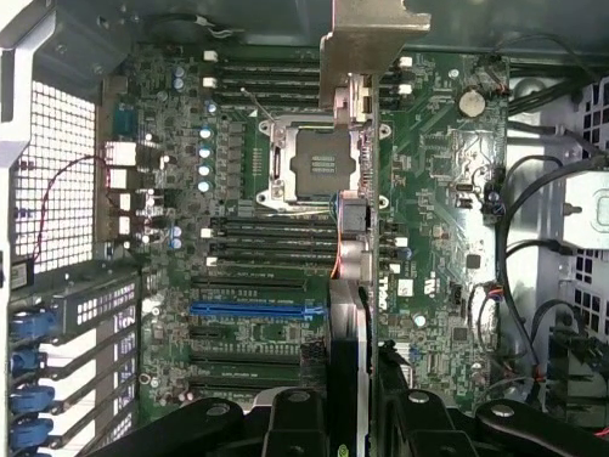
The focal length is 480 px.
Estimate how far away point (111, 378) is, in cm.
33.8
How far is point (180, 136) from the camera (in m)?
0.38
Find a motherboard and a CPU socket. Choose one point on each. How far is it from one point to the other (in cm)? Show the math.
Motherboard: pixel (258, 167), depth ~ 37.5 cm
CPU socket: pixel (314, 154), depth ~ 37.2 cm
Offset across the image ~ 4.5 cm
Depth offset = 37.5 - 37.2 = 0.3 cm
Distance = sqrt(offset across the image**2 + depth offset**2) = sqrt(4.5**2 + 0.3**2) = 4.5 cm
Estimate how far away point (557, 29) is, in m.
0.31
